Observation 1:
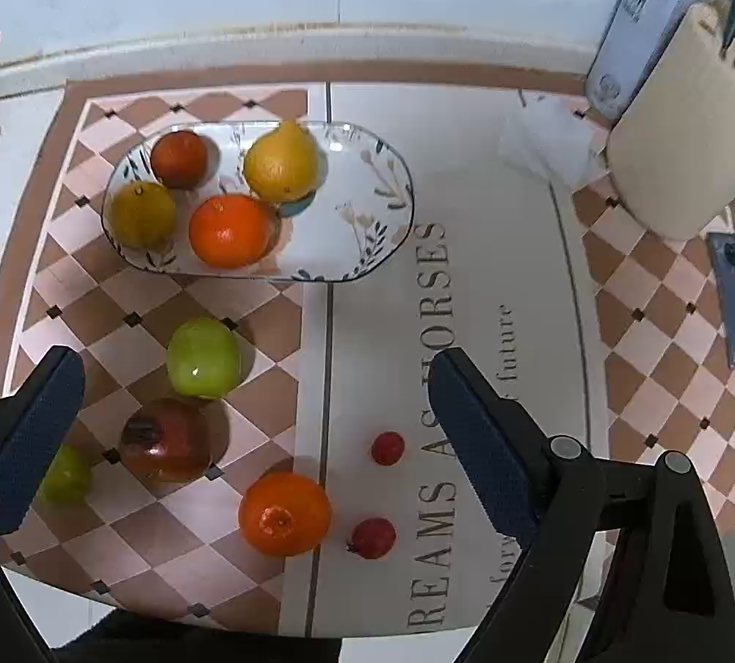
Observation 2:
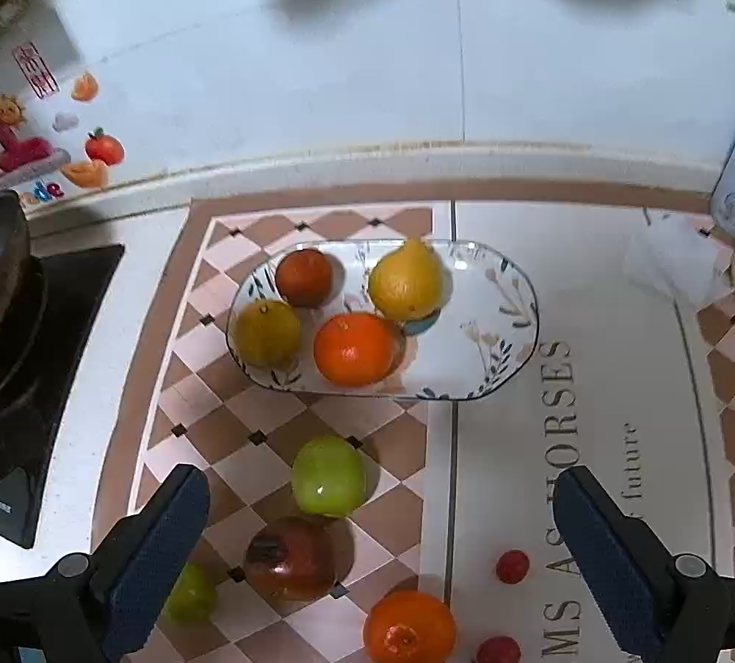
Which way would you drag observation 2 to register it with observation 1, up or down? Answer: up
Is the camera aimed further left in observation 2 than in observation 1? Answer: yes
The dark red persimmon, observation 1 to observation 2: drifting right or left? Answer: right
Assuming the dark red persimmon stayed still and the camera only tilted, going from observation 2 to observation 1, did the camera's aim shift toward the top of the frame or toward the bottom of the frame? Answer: toward the bottom of the frame
